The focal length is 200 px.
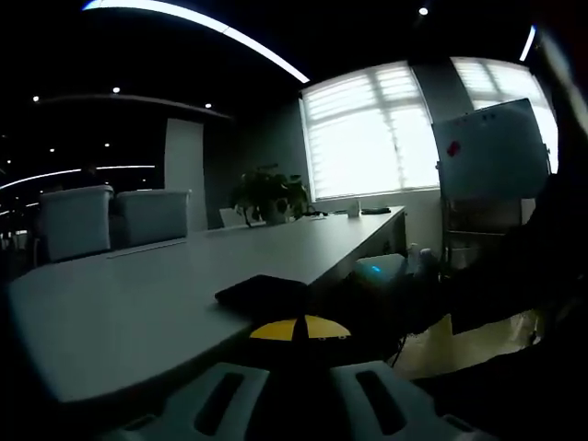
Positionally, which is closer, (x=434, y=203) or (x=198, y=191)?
(x=434, y=203)

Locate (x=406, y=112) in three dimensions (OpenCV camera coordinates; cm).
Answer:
(137.4, -133.6, 182.1)

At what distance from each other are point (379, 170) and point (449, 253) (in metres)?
1.32

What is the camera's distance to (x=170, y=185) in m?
2.54

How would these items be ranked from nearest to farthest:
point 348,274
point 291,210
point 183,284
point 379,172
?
point 183,284
point 348,274
point 291,210
point 379,172

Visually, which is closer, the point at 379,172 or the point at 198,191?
the point at 379,172

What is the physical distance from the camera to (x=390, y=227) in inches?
21.36

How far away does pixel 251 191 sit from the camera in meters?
0.98

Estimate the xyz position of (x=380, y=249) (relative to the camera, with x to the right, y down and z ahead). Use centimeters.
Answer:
(18.8, 6.2, 39.2)

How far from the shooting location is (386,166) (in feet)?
6.86

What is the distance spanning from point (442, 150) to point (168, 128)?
3.58m

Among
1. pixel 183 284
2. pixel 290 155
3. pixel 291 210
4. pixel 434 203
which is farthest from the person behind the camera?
pixel 290 155

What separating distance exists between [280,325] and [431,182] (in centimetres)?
236.8

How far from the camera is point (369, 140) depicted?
2175 mm

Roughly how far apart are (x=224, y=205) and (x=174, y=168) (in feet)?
4.44

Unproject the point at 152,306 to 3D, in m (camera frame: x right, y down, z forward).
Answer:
(-0.116, 0.069, 0.115)

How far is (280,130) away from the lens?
2.88 meters

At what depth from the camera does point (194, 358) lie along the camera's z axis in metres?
0.06

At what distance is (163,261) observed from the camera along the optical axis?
0.31 metres

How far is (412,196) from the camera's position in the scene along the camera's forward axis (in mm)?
1916

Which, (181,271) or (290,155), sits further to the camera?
(290,155)

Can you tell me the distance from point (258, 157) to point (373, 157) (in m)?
1.91

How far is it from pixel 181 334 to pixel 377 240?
0.36 m
